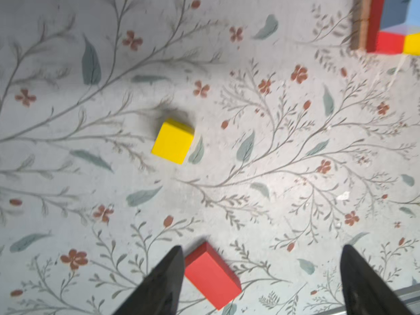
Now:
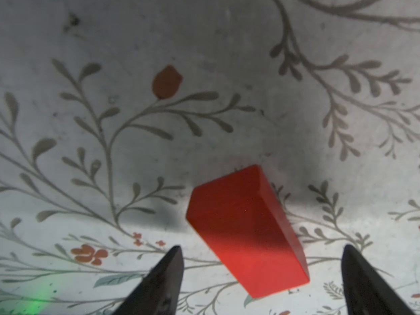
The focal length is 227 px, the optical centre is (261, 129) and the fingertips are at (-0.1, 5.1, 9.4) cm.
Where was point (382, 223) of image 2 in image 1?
[269, 253]
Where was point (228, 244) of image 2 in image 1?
[200, 279]
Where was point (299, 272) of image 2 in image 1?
[236, 288]
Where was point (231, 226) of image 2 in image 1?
[199, 270]
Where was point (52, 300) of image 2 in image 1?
out of view
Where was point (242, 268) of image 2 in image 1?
[208, 292]
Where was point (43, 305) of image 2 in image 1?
out of view
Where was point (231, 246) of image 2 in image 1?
[202, 281]
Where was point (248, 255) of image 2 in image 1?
[209, 283]
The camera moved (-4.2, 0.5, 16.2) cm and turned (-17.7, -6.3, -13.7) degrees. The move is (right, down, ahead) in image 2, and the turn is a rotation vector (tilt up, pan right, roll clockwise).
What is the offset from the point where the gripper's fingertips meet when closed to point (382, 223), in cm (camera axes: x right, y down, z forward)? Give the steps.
Match in image 1: (269, 253)
Lens distortion: small
With the camera's turn undone = (269, 253) rotated by (17.7, 6.3, 13.7) degrees = (273, 175)
Disparity in x = 273 - 382 = -109 px
Pixels from centre = 273 - 261 = 12 px
Depth = (focal length · move right - pixels from centre · move ahead) / disparity = (227 · (-4.2) - 12 · 16.2) / (-109) = (-953.4 - 194.4) / (-109) = -1147.8 / (-109) = 10.5 cm
Right of the camera ≈ 5.5 cm
Down from the camera ≈ 4.1 cm
Offset = (right, down, depth) - fingertips = (5.5, 4.1, 10.5) - (-0.1, 5.1, 9.4) = (5.6, -1.0, 1.1) cm
Between the fingers? no
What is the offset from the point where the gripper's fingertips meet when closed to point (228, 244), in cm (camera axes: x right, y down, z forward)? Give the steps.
Match in image 1: (200, 279)
Lens distortion: small, but non-square pixels can throw off triangulation
Estimated depth ≈ 8.9 cm
Right of the camera ≈ -1.3 cm
Down from the camera ≈ 4.2 cm
Offset = (right, down, depth) - fingertips = (-1.3, 4.2, 8.9) - (-0.1, 5.1, 9.4) = (-1.2, -0.9, -0.5) cm
Between the fingers? maybe
